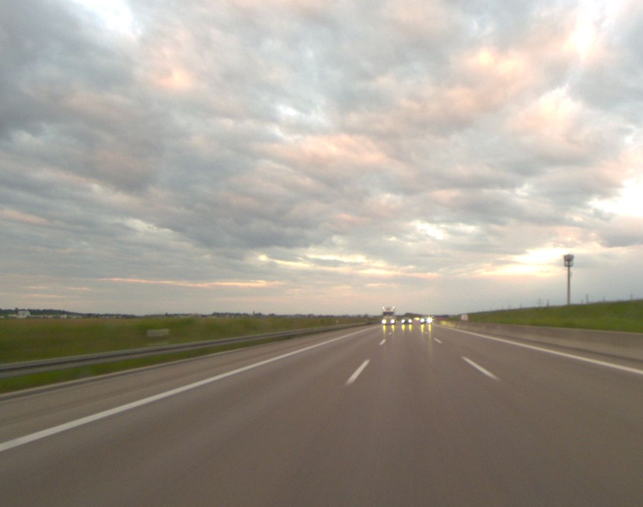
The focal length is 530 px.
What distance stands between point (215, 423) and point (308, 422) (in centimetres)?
159

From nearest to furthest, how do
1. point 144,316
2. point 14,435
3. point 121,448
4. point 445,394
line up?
point 121,448
point 14,435
point 445,394
point 144,316

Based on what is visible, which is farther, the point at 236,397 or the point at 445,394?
the point at 236,397

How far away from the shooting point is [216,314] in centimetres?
3650

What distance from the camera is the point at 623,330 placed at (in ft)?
59.4

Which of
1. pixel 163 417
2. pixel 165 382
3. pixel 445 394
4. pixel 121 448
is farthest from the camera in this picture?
pixel 165 382

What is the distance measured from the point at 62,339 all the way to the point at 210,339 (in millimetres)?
9742

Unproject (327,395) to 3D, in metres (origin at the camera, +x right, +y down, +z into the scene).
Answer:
(0.19, 3.08, 11.25)

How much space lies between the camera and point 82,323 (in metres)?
22.2

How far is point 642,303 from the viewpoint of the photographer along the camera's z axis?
6612 centimetres

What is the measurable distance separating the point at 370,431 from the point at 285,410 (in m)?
2.64

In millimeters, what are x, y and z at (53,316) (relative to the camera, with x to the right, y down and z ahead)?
(-9406, 2406, 20663)

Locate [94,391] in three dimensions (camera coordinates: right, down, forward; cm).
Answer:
(-553, 353, 1396)

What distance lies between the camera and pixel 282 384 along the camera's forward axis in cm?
1364

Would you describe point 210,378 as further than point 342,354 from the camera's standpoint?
No

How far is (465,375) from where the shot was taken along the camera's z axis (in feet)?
44.5

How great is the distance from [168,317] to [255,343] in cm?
551

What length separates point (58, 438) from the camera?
8.37m

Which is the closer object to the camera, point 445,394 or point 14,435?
point 14,435

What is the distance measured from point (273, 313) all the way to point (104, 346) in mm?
30361

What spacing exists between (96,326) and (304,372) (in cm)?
1081

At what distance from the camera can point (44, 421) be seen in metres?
9.99

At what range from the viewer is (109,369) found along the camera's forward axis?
58.8ft
